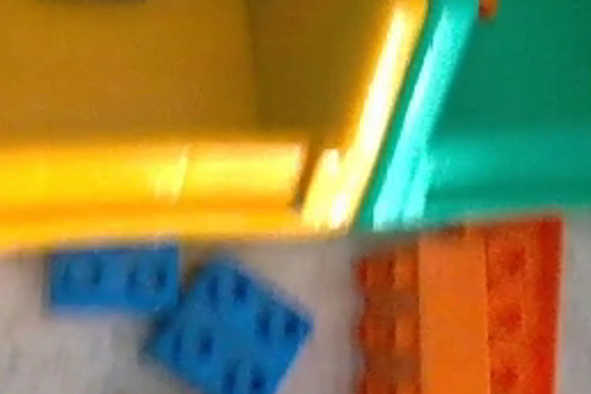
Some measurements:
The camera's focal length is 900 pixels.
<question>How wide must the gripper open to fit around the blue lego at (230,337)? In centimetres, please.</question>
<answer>Approximately 3.1 cm.</answer>
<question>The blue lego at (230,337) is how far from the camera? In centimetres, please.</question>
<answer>Approximately 22.0 cm.</answer>
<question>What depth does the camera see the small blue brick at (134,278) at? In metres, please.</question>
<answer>Approximately 0.217 m.</answer>
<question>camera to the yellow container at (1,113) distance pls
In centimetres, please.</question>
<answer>Approximately 23.3 cm.</answer>
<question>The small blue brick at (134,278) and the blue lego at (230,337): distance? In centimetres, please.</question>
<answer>Approximately 2.8 cm.</answer>
